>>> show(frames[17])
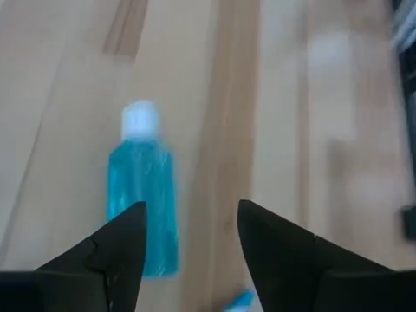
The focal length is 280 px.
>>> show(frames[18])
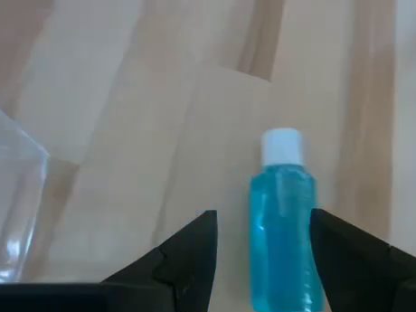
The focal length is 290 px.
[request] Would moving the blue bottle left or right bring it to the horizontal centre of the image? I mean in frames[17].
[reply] right
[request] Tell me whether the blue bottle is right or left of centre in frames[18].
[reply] right
